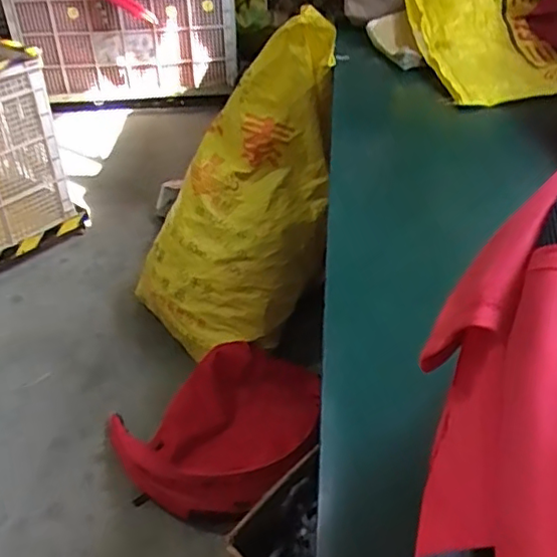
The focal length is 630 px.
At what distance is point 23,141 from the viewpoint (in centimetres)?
185.8

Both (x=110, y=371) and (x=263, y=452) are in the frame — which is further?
(x=110, y=371)

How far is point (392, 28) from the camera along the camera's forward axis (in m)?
1.33

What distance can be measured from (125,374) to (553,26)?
1257 mm

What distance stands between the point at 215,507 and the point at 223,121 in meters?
0.83

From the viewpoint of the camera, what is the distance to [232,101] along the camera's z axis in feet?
4.48

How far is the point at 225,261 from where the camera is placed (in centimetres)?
145.6

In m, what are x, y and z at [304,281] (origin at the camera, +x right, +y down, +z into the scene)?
(0.061, 0.006, 1.491)

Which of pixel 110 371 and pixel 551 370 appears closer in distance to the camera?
pixel 551 370

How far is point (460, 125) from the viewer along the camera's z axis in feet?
3.47

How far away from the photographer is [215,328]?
4.898ft

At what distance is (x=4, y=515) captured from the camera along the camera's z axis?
4.206 feet

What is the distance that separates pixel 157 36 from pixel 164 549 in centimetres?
221.5

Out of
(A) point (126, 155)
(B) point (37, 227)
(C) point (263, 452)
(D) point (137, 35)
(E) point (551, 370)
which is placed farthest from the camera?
(D) point (137, 35)

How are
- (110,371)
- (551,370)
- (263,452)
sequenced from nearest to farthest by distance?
(551,370) → (263,452) → (110,371)

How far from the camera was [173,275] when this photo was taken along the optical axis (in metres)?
1.51

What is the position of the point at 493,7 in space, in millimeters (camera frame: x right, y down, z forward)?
(437, -552, 1289)

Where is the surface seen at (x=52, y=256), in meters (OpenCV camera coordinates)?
(-0.736, -0.070, 2.037)

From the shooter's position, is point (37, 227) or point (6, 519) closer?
point (6, 519)

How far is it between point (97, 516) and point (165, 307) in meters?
0.50

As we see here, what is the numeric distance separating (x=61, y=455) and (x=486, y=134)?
3.937 feet

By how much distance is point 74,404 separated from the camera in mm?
1544

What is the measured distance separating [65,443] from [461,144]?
1.14 m
